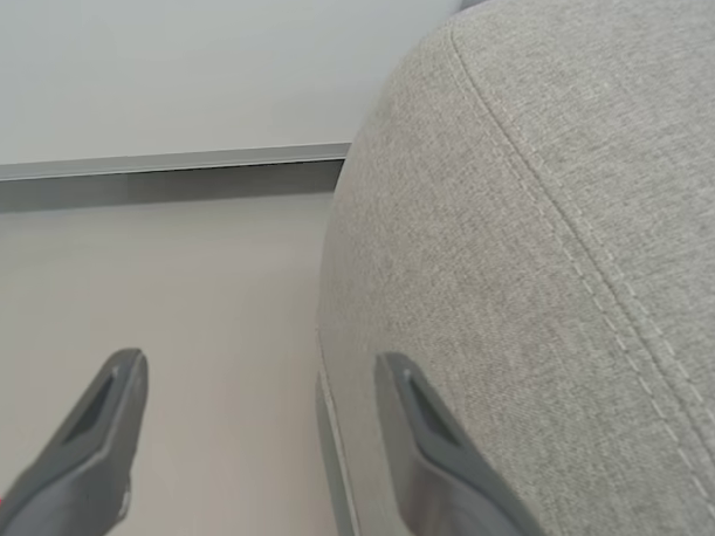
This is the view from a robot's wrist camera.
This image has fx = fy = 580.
The distance between the camera and the surface at x=301, y=258 comes out to 62 cm.
The actual distance between the surface at x=482, y=362 and the surface at x=662, y=329 is close to 5 cm.
The surface at x=249, y=325 sits 55 cm from the camera.
From the viewpoint of this photo, the surface at x=662, y=329 is 16 cm away.
Of the surface at x=396, y=160 and the surface at x=153, y=177, the shallower in depth is the surface at x=396, y=160.
